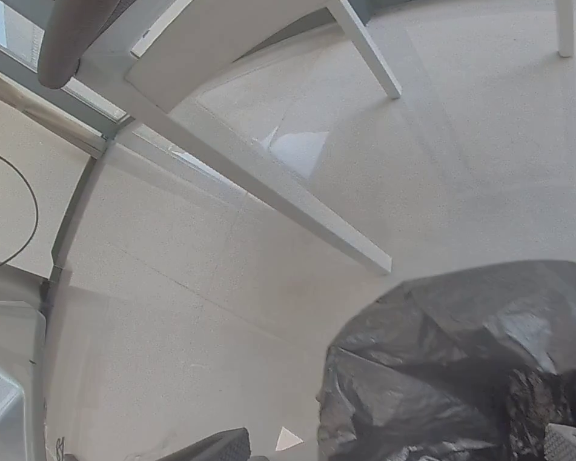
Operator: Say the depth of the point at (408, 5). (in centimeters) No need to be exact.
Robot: 73 cm
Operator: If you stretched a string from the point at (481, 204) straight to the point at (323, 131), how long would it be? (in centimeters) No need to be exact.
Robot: 42 cm
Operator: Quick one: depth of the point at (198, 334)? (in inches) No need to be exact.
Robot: 28 in
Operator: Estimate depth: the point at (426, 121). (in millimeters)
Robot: 520 mm
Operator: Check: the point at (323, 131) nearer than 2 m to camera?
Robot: Yes
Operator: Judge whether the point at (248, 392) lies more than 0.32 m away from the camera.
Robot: Yes
